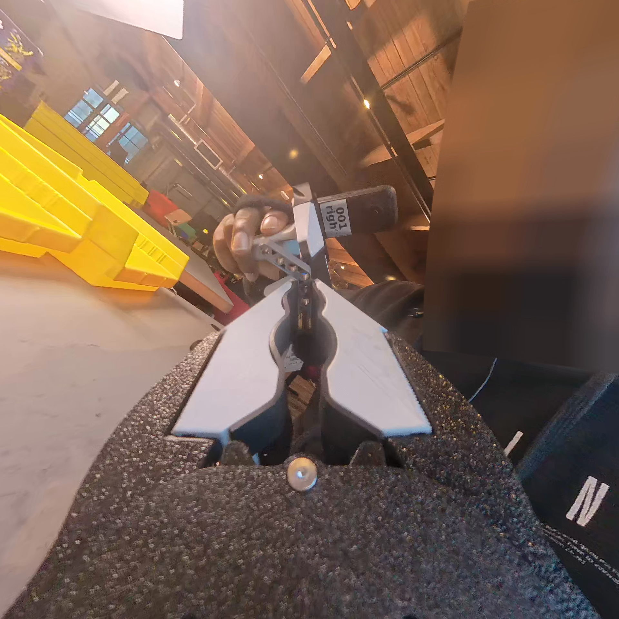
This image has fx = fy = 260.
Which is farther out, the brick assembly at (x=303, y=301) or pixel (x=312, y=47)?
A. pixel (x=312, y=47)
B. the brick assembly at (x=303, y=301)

A.

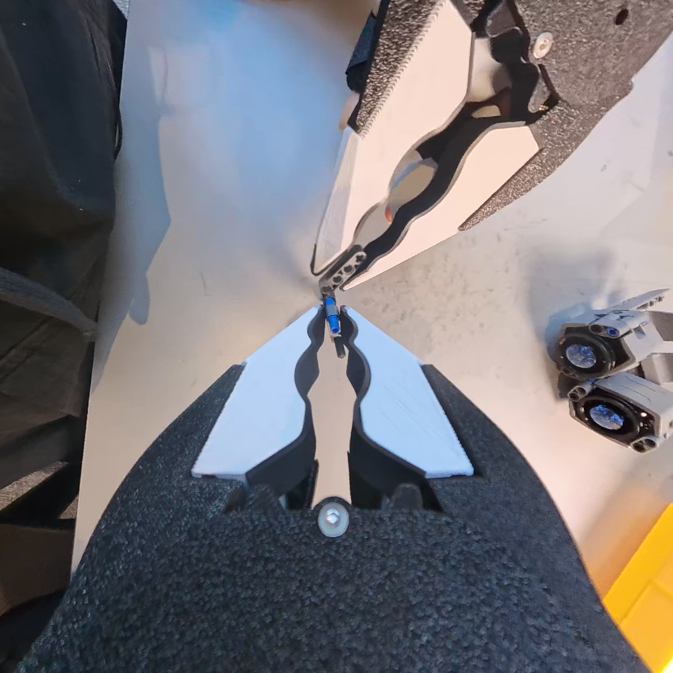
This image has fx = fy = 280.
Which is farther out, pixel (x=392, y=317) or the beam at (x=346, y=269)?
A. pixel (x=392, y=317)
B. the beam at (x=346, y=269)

A.

